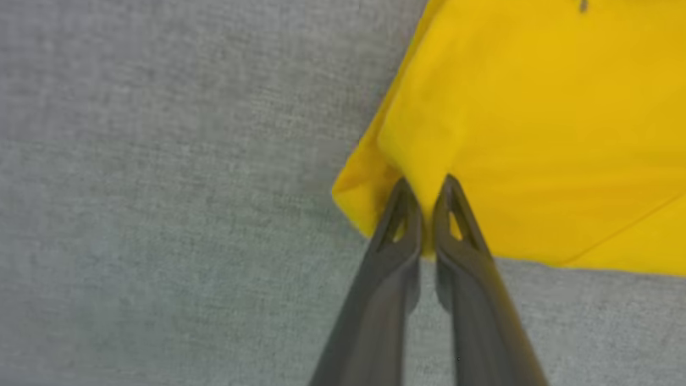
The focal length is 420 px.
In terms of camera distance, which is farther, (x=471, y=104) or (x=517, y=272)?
(x=517, y=272)

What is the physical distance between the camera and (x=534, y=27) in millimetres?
96

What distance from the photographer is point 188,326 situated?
0.131 m

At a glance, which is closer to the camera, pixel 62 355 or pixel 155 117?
pixel 155 117

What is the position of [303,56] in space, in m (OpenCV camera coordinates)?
(-0.010, -0.035, 0.105)

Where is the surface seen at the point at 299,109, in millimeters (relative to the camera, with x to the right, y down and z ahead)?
(-11, -22, 109)

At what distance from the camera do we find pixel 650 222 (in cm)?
11.3

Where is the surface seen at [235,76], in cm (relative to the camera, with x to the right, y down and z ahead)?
(-2.6, -3.0, 10.7)

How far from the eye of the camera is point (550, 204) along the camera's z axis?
0.111m

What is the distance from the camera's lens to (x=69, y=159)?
0.367 feet

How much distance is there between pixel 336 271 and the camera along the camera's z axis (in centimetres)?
12.5

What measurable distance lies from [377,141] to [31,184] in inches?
3.43

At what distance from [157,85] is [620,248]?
5.42 inches

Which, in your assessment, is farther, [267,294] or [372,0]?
[267,294]

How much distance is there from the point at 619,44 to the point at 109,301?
0.156m

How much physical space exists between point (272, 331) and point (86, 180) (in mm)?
65

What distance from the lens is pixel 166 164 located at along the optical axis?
0.112 meters

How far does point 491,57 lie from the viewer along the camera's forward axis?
0.097 m

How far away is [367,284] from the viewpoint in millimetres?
74

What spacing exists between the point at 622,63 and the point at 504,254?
6.3 centimetres

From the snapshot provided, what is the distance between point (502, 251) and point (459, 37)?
6.2cm
